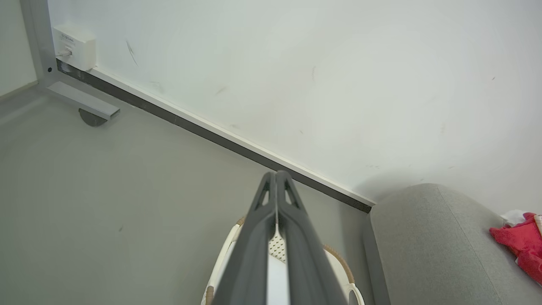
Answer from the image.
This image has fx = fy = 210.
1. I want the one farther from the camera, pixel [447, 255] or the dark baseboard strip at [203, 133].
The dark baseboard strip at [203, 133]
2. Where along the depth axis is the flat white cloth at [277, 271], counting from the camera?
49 cm
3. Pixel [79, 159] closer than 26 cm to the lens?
No
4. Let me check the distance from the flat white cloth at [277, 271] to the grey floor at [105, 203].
43 cm
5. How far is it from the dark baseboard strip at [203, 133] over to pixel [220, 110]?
12 cm
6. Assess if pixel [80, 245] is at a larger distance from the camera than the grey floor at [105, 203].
No
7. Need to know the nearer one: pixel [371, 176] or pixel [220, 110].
Pixel [220, 110]
